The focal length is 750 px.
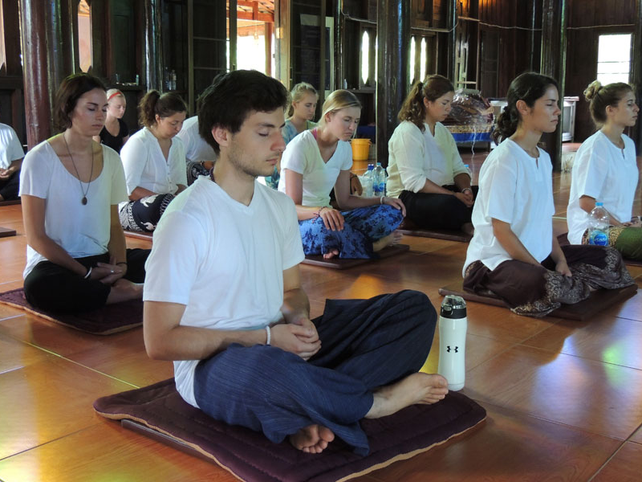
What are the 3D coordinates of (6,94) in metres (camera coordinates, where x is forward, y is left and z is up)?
(8.02, 3.35, 1.56)

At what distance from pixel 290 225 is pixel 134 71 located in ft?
25.4

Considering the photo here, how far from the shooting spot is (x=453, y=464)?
6.30 ft

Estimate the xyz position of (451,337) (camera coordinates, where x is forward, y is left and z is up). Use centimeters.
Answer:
(230, -40, -29)

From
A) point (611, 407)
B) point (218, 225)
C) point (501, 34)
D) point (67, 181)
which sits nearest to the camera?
point (218, 225)

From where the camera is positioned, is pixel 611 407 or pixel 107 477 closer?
pixel 107 477

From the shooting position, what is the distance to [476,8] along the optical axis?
14161mm

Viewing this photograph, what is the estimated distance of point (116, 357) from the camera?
2.72m

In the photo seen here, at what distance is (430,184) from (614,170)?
4.46 feet

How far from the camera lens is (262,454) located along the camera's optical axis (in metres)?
1.81

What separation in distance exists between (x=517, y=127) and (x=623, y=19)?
12848 mm

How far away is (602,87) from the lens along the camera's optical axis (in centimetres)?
413

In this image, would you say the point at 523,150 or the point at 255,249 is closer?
the point at 255,249

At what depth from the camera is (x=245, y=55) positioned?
1553 cm

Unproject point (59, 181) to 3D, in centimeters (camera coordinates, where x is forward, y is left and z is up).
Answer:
(312, 108, 24)

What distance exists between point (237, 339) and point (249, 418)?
0.20m

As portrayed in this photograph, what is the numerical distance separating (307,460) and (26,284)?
1849 mm

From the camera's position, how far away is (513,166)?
10.3 feet

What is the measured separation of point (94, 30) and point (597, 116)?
21.4 feet

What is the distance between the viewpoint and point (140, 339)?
2.92 m

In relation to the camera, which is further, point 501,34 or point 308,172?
point 501,34

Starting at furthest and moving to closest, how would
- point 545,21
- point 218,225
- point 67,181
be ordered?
point 545,21 → point 67,181 → point 218,225

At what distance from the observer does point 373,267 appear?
420 centimetres
